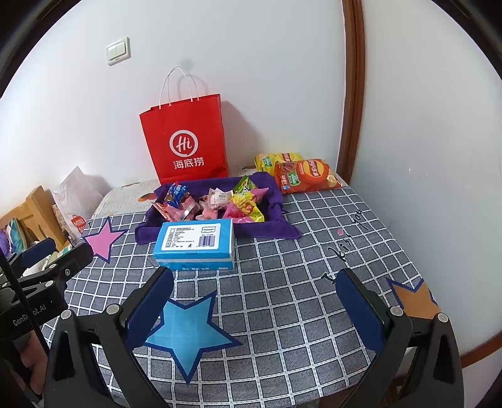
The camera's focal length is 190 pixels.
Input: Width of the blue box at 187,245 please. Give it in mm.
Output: 98
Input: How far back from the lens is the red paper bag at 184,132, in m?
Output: 0.475
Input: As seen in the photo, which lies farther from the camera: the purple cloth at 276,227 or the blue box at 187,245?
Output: purple cloth
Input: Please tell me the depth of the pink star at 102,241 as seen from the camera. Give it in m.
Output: 0.420
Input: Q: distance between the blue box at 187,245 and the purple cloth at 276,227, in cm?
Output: 18.7
